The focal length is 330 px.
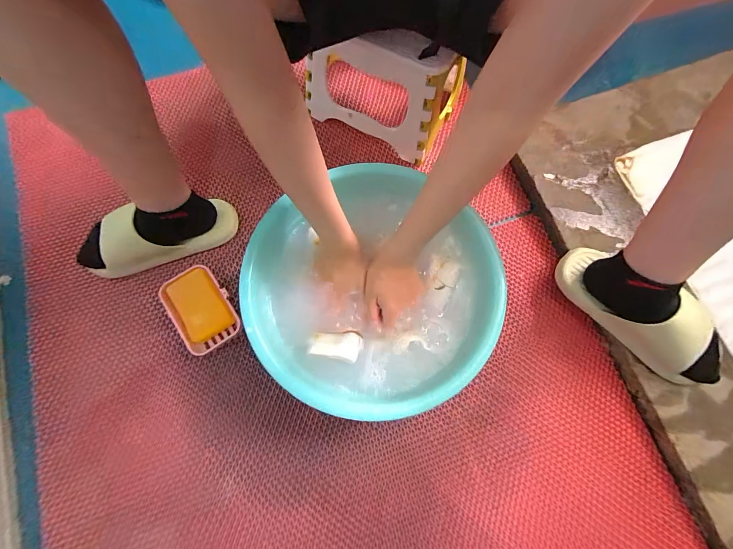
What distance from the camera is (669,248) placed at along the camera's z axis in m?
0.37

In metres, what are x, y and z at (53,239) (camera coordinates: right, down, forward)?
(-0.521, -0.059, 0.541)

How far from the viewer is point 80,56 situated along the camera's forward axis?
319mm

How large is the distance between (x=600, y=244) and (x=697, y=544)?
434mm

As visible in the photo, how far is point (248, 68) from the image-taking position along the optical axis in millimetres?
267

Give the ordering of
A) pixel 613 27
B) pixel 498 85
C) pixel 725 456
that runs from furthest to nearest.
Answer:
pixel 725 456 → pixel 498 85 → pixel 613 27

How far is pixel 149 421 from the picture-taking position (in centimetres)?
47.9

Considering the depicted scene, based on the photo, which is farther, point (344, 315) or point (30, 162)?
point (30, 162)

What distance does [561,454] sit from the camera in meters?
0.49

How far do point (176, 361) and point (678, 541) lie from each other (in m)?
0.76

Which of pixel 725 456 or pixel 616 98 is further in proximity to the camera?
pixel 616 98

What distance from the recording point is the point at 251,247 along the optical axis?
0.41 m

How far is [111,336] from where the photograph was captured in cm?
50.8

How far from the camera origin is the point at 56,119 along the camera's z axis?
317 millimetres

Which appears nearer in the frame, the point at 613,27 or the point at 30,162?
the point at 613,27

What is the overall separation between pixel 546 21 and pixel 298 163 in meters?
0.23

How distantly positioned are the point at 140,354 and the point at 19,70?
1.230ft

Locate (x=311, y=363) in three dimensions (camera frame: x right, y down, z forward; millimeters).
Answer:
(-71, 115, 421)

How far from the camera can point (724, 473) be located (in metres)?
0.45

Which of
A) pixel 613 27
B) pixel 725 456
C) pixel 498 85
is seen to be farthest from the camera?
pixel 725 456

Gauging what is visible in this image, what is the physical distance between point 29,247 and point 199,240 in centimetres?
28.0

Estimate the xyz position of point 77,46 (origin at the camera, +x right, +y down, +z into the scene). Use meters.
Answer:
(-0.278, -0.219, 0.315)

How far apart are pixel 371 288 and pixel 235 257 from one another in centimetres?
25.8
